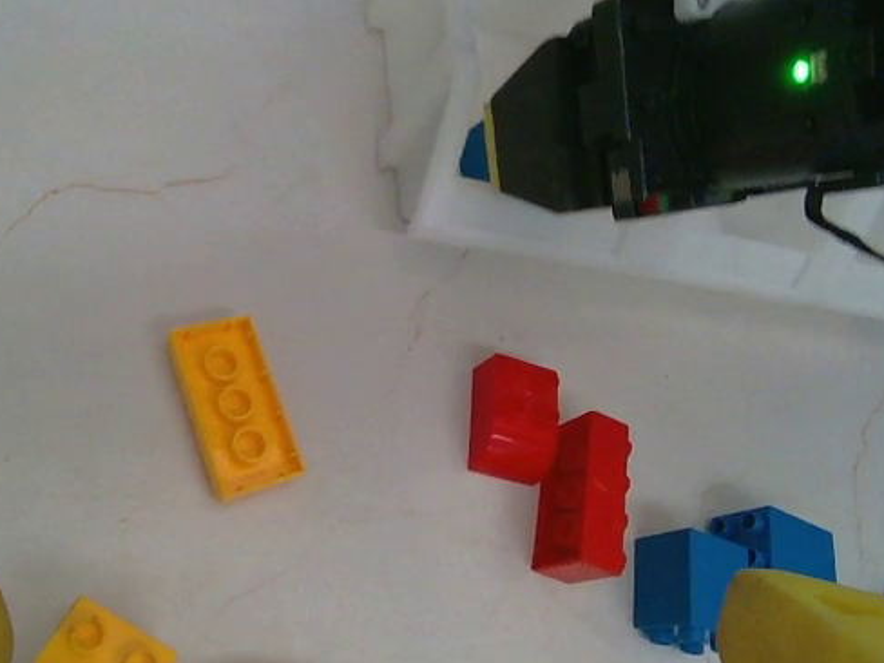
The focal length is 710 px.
**Question:** If the blue brick seen at (685, 567) stays put, which way does the red lego seen at (513, 392) go to reach it, right or left?
a) left b) right
**Answer:** b

**Question:** if the fingers only open to 8 cm, is the red lego seen at (513, 392) narrow enough for them?
a) Yes b) No
**Answer:** a

**Question:** To get the blue brick seen at (685, 567) onto the red lego seen at (513, 392), is the required image direction down or up?
a) up b) down
**Answer:** a

